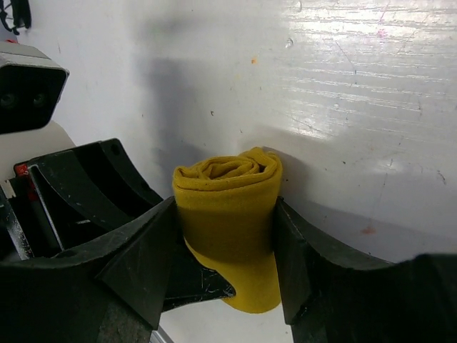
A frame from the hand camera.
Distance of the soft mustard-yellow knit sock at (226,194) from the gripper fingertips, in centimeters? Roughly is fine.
3 cm.

